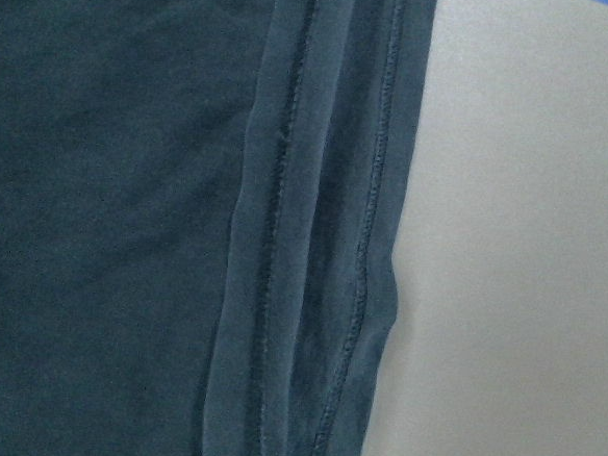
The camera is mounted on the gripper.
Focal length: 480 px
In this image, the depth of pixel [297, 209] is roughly 20 cm.
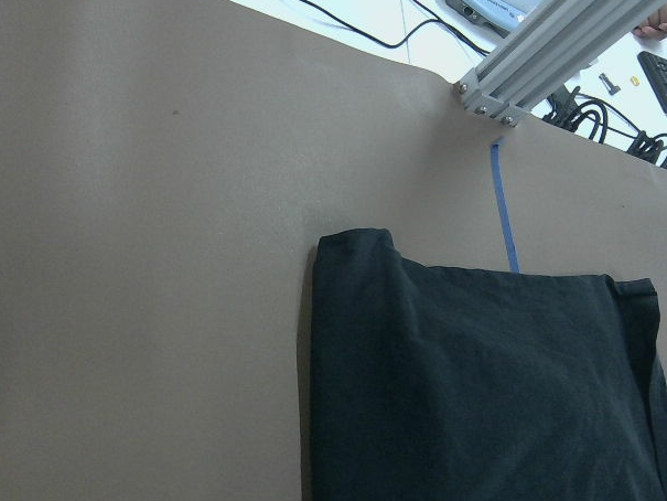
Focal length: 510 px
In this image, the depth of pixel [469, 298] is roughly 38 cm.
